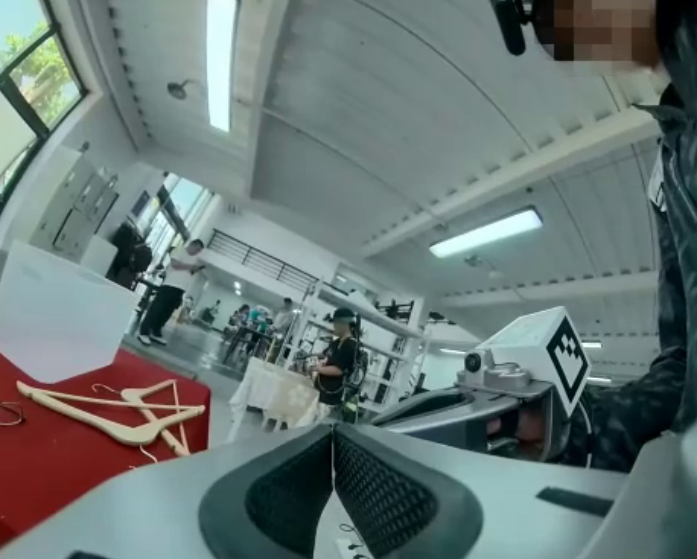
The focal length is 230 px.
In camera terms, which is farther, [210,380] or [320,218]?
[320,218]

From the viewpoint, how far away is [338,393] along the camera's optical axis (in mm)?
1950

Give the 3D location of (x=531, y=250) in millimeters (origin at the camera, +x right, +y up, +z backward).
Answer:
(2272, 408, -2499)

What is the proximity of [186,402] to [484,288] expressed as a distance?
4337 mm

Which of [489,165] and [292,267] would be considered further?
[292,267]

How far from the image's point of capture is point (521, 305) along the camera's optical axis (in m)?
3.56

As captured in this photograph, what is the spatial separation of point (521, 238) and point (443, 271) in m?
1.49

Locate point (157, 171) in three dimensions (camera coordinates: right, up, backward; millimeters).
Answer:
(-3444, 2102, -3335)

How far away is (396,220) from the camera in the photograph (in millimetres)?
3060

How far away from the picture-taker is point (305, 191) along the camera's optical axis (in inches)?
121.18

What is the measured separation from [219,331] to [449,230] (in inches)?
171.40

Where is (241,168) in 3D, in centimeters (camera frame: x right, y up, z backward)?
(-149.1, 161.4, -297.9)

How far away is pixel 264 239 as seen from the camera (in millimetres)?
4614

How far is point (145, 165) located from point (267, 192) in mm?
2272

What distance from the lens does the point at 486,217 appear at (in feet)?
7.85

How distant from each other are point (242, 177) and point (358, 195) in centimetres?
175.4

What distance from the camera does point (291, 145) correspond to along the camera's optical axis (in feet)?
7.82

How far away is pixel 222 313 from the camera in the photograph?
419.1 cm

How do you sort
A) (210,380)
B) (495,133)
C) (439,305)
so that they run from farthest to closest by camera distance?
(439,305), (210,380), (495,133)

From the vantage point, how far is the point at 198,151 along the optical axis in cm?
278.0

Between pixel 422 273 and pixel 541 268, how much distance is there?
1.92 m

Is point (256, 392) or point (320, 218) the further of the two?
point (320, 218)

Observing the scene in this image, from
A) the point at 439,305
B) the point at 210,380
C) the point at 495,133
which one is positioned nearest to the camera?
the point at 495,133
